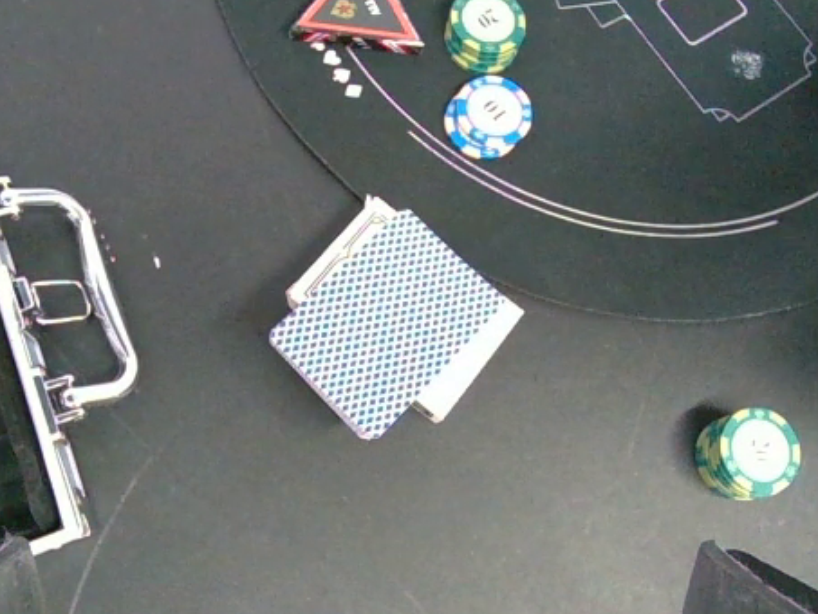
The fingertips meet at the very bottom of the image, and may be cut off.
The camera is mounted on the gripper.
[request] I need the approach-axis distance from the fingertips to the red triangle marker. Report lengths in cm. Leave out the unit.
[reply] 33.1
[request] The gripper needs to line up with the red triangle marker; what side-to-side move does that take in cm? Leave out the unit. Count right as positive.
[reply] -0.5
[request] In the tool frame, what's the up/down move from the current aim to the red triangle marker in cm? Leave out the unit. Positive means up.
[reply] +6.8
